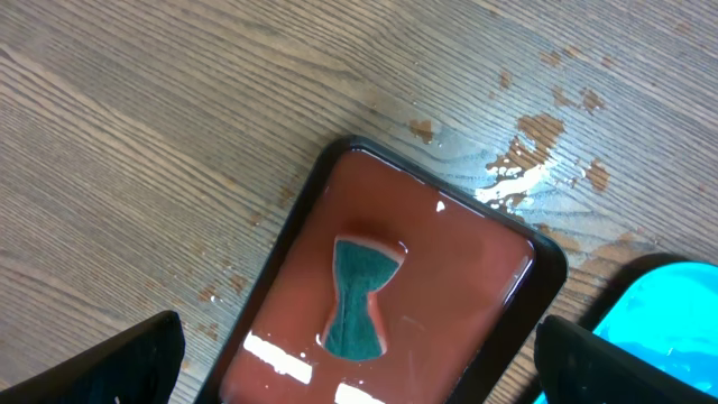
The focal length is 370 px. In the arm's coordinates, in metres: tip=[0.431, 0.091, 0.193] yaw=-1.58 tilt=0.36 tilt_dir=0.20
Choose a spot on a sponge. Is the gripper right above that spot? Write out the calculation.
Sponge: at (367, 258)
Where the gripper would land: (378, 221)
Gap right in the picture ≈ -0.007 m
Gap up in the picture ≈ -0.023 m
Picture right, in the arm's axes = (cos(yaw), sin(yaw)) = (cos(-1.58), sin(-1.58)) = (-0.009, -1.000)
Picture up, in the arm's axes = (-sin(yaw), cos(yaw)) = (1.000, -0.009)
Move = gap right · picture right + gap up · picture up = -0.007 · (-0.009, -1.000) + (-0.023) · (1.000, -0.009) = (-0.023, 0.007) m
New position = tip + move = (0.431, 0.091) + (-0.023, 0.007) = (0.408, 0.098) m
Length of the move = √((-0.023)² + 0.007²) = 0.024 m
Lined up (within 0.02 m)? 0.024 ≥ 0.02, so no
